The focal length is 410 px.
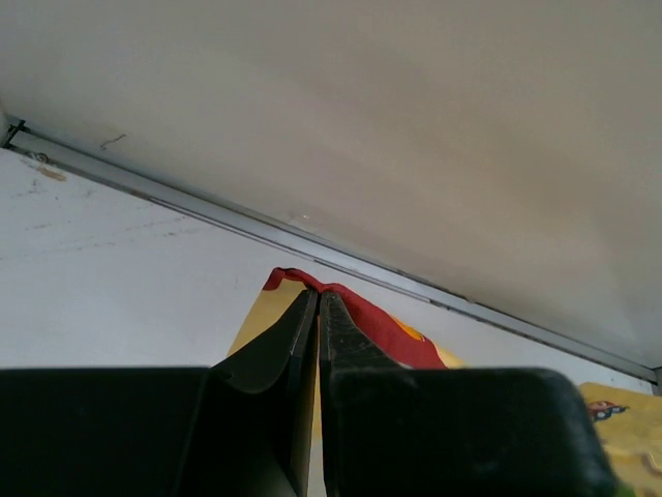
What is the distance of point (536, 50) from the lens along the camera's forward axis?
30.6cm

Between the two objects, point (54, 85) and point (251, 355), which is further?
point (54, 85)

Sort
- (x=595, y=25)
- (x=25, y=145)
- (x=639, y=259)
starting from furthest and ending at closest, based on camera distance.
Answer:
1. (x=639, y=259)
2. (x=25, y=145)
3. (x=595, y=25)

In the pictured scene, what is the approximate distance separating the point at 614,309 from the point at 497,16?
0.535m

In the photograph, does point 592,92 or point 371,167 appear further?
point 371,167

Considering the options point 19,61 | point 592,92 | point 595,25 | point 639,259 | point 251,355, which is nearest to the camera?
point 251,355

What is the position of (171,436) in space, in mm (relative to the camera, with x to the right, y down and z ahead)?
(-13, 14, 31)

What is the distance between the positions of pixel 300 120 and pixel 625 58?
27.2 cm

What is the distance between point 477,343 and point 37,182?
2.034ft

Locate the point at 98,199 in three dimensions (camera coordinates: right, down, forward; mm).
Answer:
(-274, -64, 468)

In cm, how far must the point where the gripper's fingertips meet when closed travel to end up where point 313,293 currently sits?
0.8

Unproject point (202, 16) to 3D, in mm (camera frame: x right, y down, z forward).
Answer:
(-107, -193, 324)

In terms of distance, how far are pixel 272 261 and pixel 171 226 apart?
0.132m

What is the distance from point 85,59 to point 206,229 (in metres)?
0.215

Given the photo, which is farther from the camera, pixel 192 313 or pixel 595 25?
pixel 192 313

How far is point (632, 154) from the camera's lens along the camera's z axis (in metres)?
0.375

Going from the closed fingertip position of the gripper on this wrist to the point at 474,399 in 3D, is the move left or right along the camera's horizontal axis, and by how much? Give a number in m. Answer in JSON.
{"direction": "right", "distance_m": 0.017}

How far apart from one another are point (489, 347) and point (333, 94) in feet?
1.514

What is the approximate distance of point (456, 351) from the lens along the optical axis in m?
0.601

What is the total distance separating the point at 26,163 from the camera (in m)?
0.449

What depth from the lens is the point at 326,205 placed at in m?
0.516

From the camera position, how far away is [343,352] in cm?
8.7

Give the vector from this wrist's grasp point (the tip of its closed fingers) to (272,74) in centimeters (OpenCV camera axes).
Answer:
(-4.9, -17.8, 21.1)

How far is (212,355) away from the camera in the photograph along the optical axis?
17.76 inches

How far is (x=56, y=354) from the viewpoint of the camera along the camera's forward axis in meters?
0.389

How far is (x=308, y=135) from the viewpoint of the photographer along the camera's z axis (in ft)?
1.372

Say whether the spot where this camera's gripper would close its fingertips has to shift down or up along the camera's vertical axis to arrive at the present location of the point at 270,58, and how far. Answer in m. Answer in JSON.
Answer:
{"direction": "up", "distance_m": 0.185}
